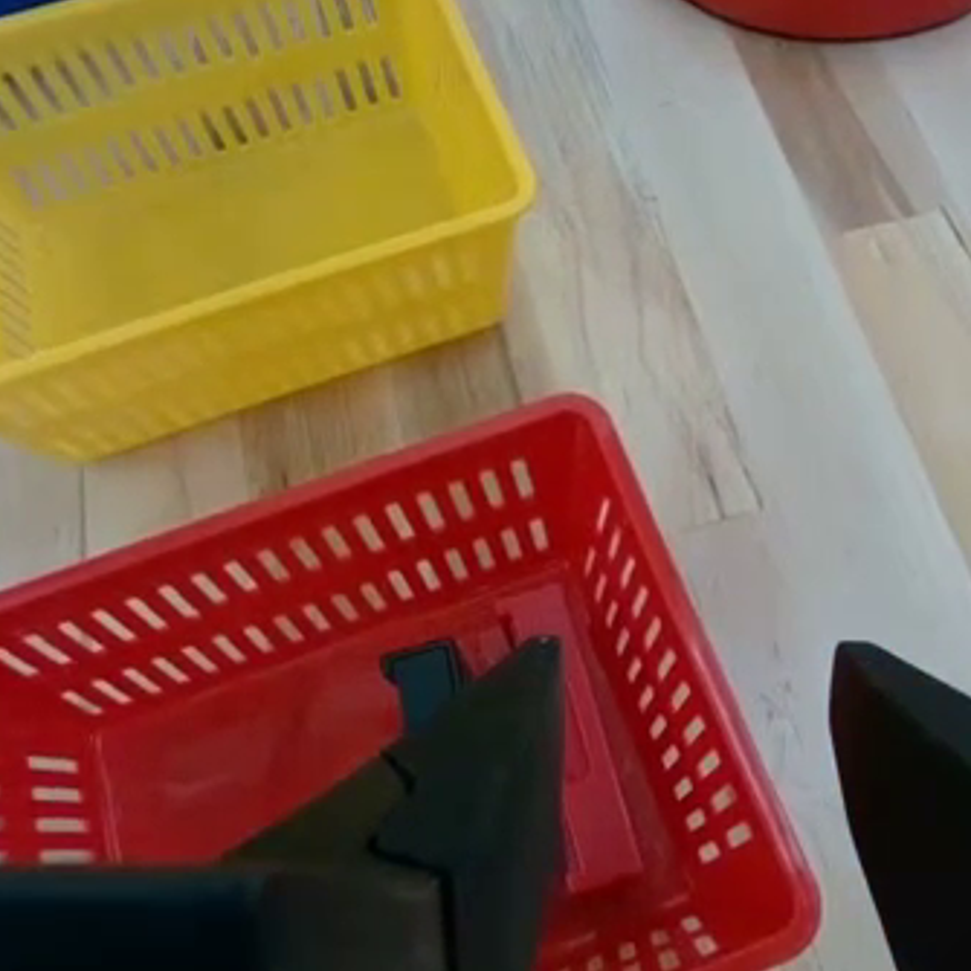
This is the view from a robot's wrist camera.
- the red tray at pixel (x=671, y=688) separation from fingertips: 3 inches.
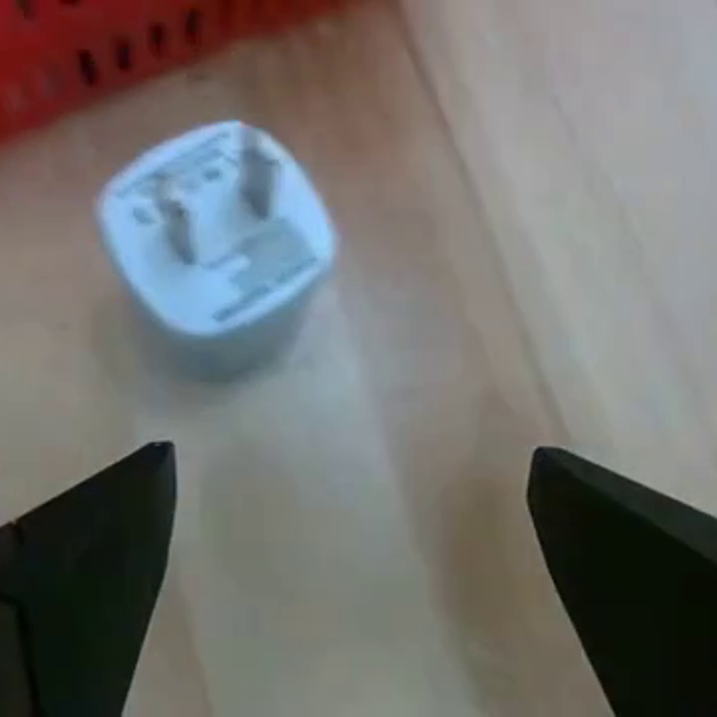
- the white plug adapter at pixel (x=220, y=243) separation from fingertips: 2 inches.
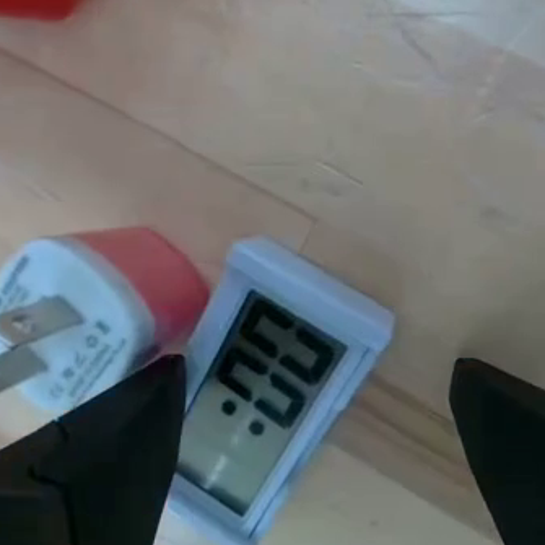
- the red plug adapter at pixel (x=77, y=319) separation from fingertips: 2 inches.
